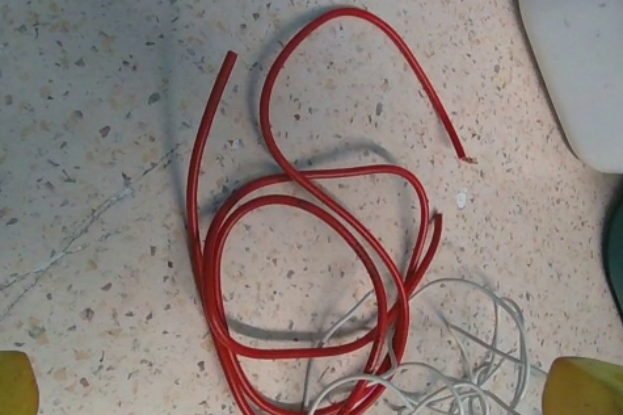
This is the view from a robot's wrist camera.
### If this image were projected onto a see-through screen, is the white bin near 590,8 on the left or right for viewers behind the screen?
left

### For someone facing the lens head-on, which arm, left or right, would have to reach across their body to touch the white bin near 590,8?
right

